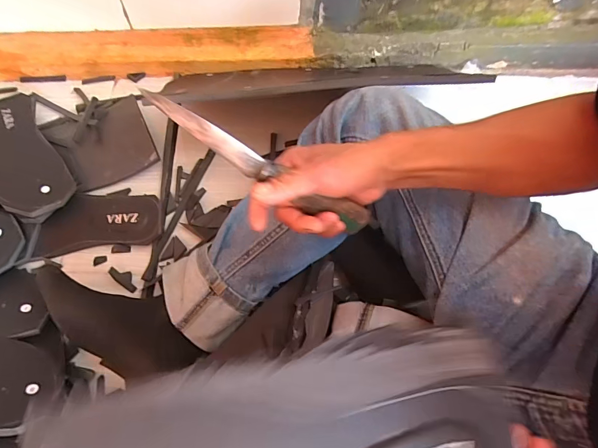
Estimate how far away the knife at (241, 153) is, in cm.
31.5
